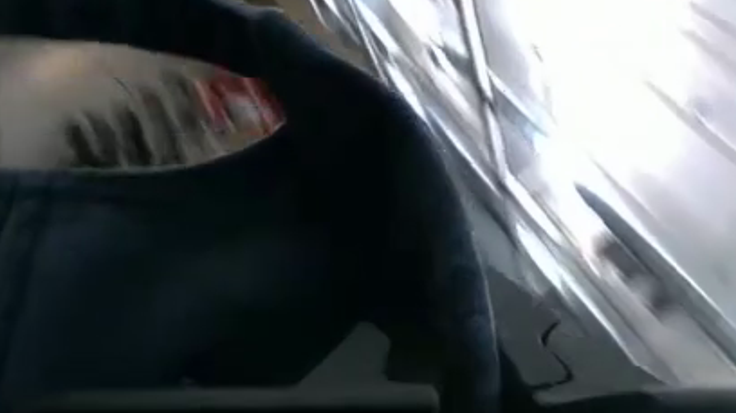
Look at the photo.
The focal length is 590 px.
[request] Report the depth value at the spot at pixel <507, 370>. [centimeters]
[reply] 6.8 cm
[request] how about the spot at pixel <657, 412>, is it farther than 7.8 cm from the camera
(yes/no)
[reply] No
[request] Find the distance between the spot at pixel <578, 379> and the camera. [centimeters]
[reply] 6.1 cm
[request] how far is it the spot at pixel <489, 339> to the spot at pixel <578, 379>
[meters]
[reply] 0.014 m
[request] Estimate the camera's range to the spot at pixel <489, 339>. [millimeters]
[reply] 73 mm
